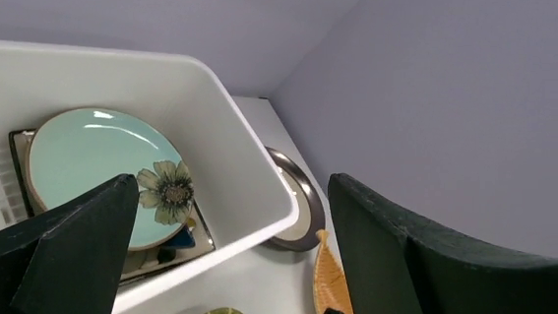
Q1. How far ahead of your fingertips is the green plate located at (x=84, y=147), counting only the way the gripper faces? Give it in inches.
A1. Roughly 7.7 in ahead of the tips.

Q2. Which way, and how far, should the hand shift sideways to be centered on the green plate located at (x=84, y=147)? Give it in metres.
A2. From here, 0.183 m to the left.

